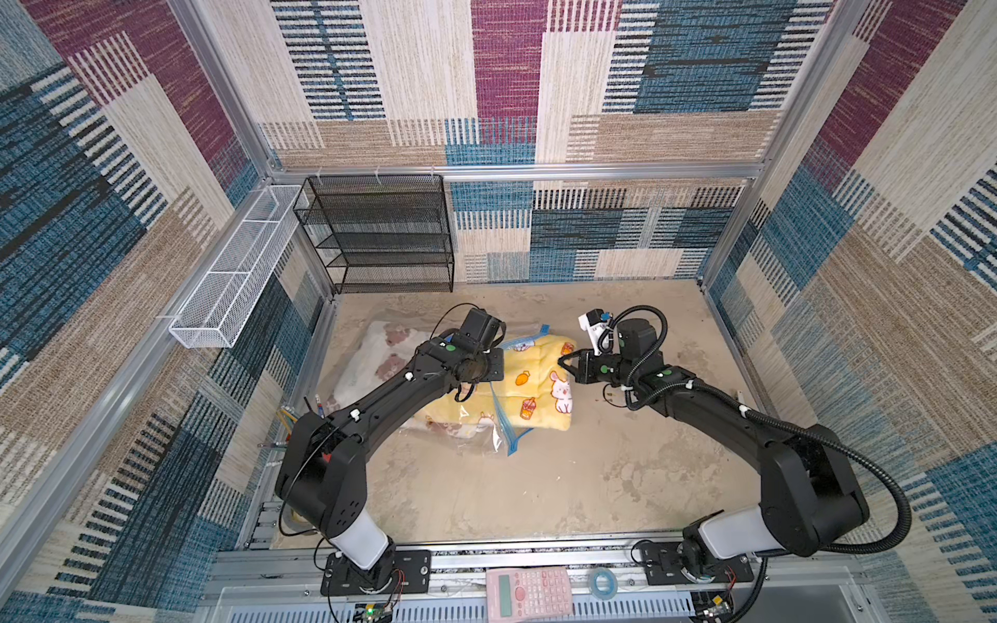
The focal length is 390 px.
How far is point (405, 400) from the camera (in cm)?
52.5
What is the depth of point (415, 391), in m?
0.541
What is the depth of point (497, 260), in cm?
120.1
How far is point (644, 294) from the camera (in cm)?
120.4
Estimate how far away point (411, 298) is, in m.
1.203
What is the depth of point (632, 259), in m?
1.208
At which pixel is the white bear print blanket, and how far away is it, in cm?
(386, 344), 103.9 cm
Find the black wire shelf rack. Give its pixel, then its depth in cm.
(371, 236), 112.5 cm
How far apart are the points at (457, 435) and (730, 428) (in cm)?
56.7
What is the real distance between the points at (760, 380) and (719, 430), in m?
0.610
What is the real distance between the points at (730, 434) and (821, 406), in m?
0.471
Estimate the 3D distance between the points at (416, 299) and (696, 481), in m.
0.874
